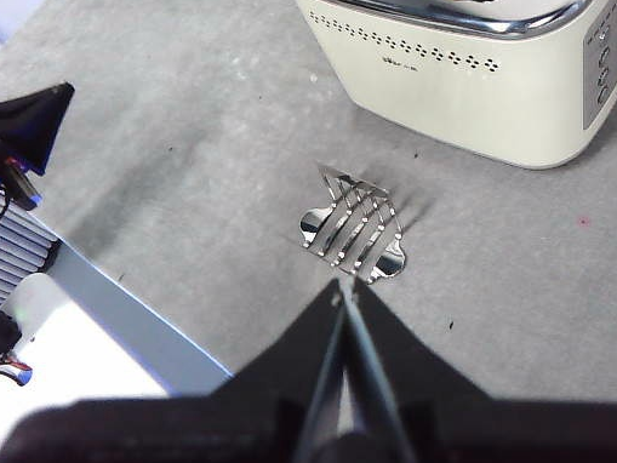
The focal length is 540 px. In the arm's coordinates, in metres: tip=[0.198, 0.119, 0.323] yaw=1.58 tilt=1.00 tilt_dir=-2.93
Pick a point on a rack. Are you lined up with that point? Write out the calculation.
Rack: at (353, 224)
Spot straight below the gripper: below the image
Gap right in the image: about -0.085 m
Gap up in the image: about 0.209 m
Image right, in the arm's axes = (cos(yaw), sin(yaw)) = (cos(1.58), sin(1.58)) = (-0.009, 1.000)
Image up, in the arm's axes = (-sin(yaw), cos(yaw)) = (-1.000, -0.009)
Move = gap right * image right + gap up * image up = -0.085 * (-0.009, 1.000) + 0.209 * (-1.000, -0.009) = (-0.208, -0.087) m
New position = tip + move = (0.198, 0.119) + (-0.208, -0.087) = (-0.010, 0.032) m
Length of the move = sqrt((-0.208)^2 + (-0.087)^2) = 0.225 m
Lined up (within 0.02 m)? 0.225 >= 0.02, so no
